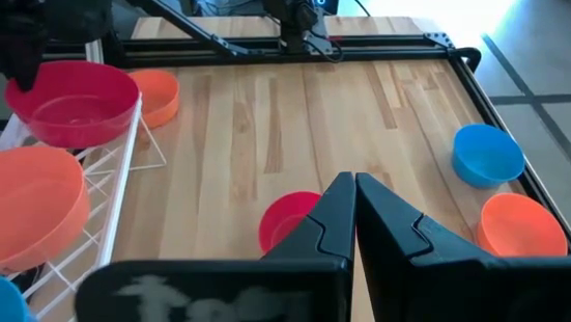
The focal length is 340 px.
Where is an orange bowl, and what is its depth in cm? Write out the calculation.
Pixel: (45, 202)
Endpoints: (45, 146), (45, 261)
Span in the image = 261 - 146 = 115 px
Actual span ≈ 10.8 cm
Depth = focal length * actual span / span in the image = 340 * 10.8 / 115 = 31.9 cm
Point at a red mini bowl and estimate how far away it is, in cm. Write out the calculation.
Pixel: (288, 209)
Endpoints: (259, 239), (306, 192)
Span in the image = sqrt((306 - 259)^2 + (239 - 192)^2) = 66 px
Actual span ≈ 9.0 cm
Depth = focal length * actual span / span in the image = 340 * 9.0 / 66 = 46.4 cm
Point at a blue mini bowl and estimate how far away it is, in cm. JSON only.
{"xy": [487, 157], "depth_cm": 60.3}
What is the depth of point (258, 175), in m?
0.552
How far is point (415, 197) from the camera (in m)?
0.550
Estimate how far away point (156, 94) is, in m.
0.626
